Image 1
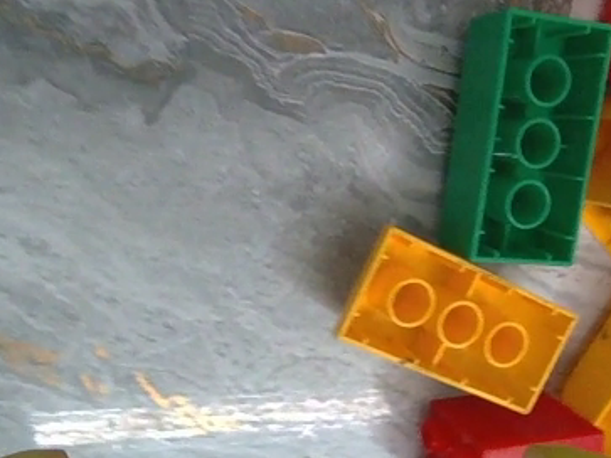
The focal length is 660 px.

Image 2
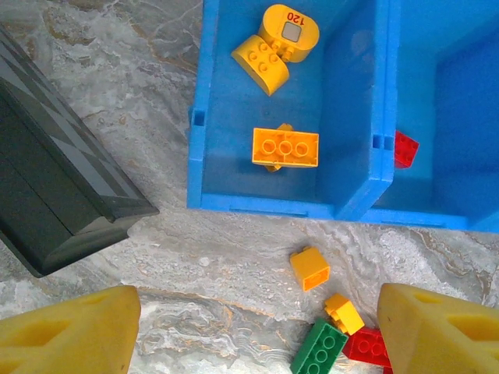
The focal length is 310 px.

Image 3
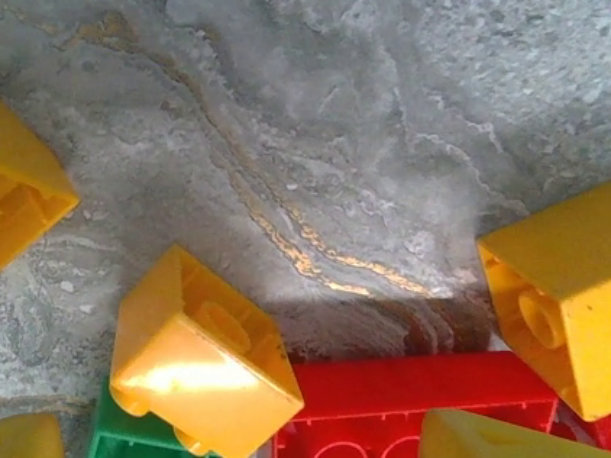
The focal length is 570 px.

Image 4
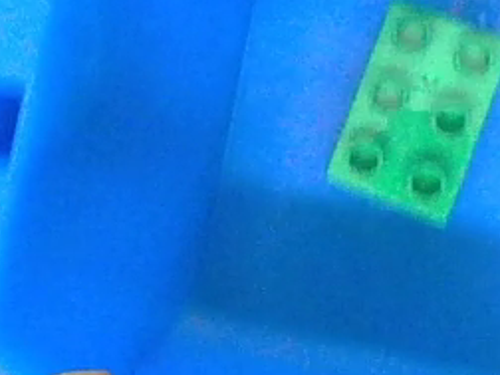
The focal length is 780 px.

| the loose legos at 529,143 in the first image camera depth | 17.8 centimeters. |
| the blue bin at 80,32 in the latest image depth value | 11.8 centimeters. |
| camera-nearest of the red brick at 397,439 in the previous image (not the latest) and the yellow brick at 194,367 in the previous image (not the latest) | The yellow brick. |
